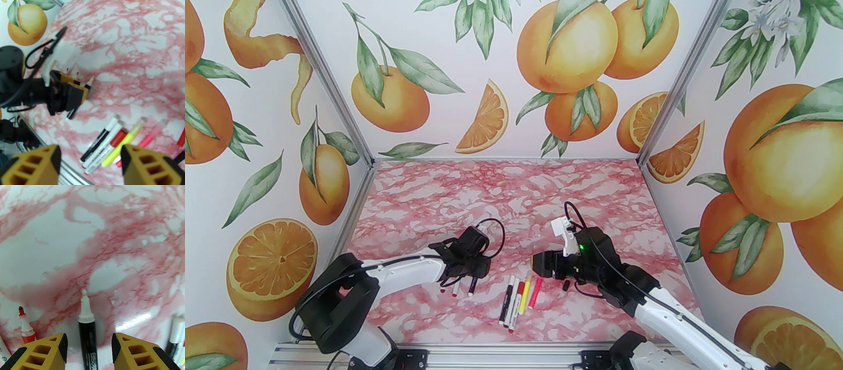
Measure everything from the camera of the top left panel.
<question>How far does the camera sit from the capped pens seen at (108, 141)?
A) 0.246 metres
B) 1.015 metres
C) 0.121 metres
D) 0.499 metres</question>
<answer>A) 0.246 metres</answer>
<question>The gripper needs to line up with the capped pens seen at (108, 141); what side-to-side move does that take?
A) 0.033 metres right
B) 0.033 metres left</question>
<answer>A) 0.033 metres right</answer>
